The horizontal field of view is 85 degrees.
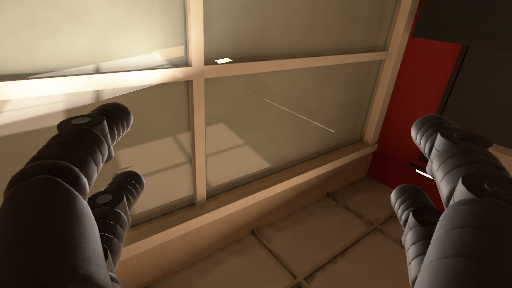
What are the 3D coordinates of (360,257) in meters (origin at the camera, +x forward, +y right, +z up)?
(2.756, 1.028, -1.116)

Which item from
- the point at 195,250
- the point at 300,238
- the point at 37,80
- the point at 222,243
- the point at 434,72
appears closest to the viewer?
the point at 37,80

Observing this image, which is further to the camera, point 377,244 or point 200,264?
point 377,244

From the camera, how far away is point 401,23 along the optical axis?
2855 millimetres

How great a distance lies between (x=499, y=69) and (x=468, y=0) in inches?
28.94

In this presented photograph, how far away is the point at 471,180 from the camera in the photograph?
7.3 cm

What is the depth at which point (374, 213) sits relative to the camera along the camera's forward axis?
3363 mm

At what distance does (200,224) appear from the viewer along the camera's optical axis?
2.179 m

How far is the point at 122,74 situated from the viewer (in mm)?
1515

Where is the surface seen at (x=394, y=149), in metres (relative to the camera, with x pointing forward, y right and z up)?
(3.696, 1.826, -0.073)

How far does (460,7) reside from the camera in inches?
96.22

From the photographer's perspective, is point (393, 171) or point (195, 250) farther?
point (393, 171)

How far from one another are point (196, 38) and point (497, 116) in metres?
2.898

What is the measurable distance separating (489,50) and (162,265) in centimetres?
354.7

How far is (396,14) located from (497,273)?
137.71 inches

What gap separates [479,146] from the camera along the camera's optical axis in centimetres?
9.2

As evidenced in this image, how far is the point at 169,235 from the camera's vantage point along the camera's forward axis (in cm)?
203.1

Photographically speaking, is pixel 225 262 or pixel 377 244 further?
pixel 377 244

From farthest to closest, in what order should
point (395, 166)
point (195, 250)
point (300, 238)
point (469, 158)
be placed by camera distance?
point (395, 166)
point (300, 238)
point (195, 250)
point (469, 158)

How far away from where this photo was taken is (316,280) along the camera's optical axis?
249.3cm

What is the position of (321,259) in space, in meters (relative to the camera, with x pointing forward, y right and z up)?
(2.702, 0.631, -1.113)

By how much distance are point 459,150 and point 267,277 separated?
2671 millimetres

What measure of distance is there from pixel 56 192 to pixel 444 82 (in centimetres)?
372.7
